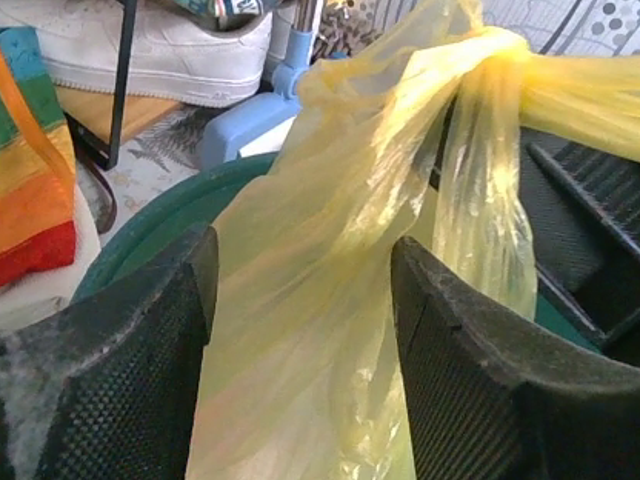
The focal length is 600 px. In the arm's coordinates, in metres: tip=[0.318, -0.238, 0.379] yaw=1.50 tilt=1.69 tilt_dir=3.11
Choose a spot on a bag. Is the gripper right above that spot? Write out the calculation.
Bag: at (325, 308)
Spot straight below the gripper: (301, 242)
Offset right in the picture ≈ 0.011 m
Offset up in the picture ≈ -0.008 m
Picture right, in the arm's axes = (cos(yaw), sin(yaw)) = (cos(1.50), sin(1.50)) = (0.071, 0.997)
Picture up, in the arm's axes = (-sin(yaw), cos(yaw)) = (-0.997, 0.071)
Move = offset right × picture right + offset up × picture up = 0.011 × (0.071, 0.997) + (-0.008) × (-0.997, 0.071) = (0.009, 0.010) m
Target = tip + move = (0.318, -0.238) + (0.009, 0.010) = (0.327, -0.228) m
Distance to move = √(0.009² + 0.010²) = 0.013 m
Lined up (within 0.02 m)? 0.013 < 0.02, so yes
